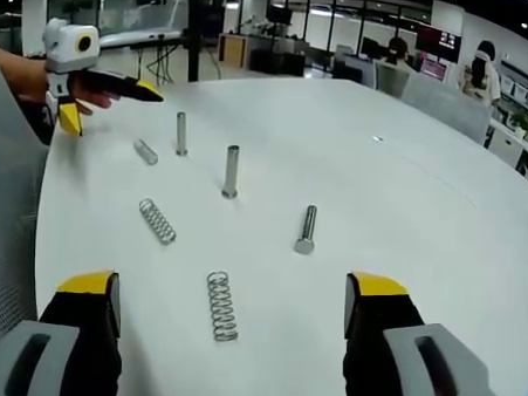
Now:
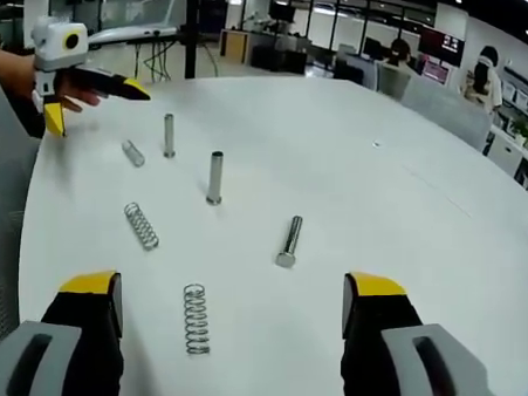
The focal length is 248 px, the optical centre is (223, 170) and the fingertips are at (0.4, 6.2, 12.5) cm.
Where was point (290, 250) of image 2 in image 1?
[309, 236]
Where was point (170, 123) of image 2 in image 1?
[182, 122]
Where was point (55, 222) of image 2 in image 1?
[70, 220]
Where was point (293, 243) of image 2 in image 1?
[310, 230]
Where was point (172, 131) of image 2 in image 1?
[184, 130]
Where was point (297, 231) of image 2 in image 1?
[313, 219]
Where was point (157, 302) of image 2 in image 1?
[173, 295]
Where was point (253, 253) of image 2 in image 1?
[271, 242]
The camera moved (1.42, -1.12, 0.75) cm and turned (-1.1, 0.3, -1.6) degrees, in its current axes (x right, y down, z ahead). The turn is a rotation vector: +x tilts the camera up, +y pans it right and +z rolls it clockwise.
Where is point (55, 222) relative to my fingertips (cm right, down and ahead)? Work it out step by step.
In image 1: (70, 220)
Lens distortion: too large to triangulate
Estimated depth ≈ 21.4 cm
Right of the camera ≈ -17.7 cm
Down from the camera ≈ 5.5 cm
From the fingertips = (right, down, depth) - fingertips = (-17.7, 5.5, 21.4) - (0.4, 6.2, 12.5) = (-18.1, -0.7, 8.9) cm
Between the fingers? no
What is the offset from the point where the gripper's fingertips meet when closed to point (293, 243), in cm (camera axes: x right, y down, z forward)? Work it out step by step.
In image 1: (310, 230)
Lens distortion: small
Without the rotation = (310, 230) rotated by (1.1, -0.3, 1.6) degrees = (307, 227)
Shift in y = 227 - 243 = -16 px
Pixels from centre = 227 - 170 = 57 px
Depth = (focal length × move down - pixels from centre × move ahead) / shift = (248 × (-1.12) - 57 × 0.75) / (-16) = (-277.76 - 42.75) / (-16) = -320.51 / (-16) = 20.0 cm
Right of the camera ≈ 6.0 cm
Down from the camera ≈ 6.3 cm
From the fingertips = (right, down, depth) - fingertips = (6.0, 6.3, 20.0) - (0.4, 6.2, 12.5) = (5.6, 0.1, 7.5) cm
Between the fingers? no
